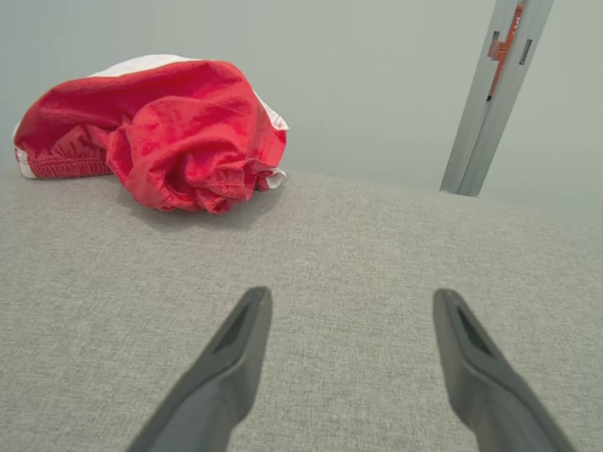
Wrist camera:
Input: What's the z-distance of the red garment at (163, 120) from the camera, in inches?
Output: 12.3 inches or so.
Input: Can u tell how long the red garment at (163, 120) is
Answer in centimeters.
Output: About 21.5 centimeters.
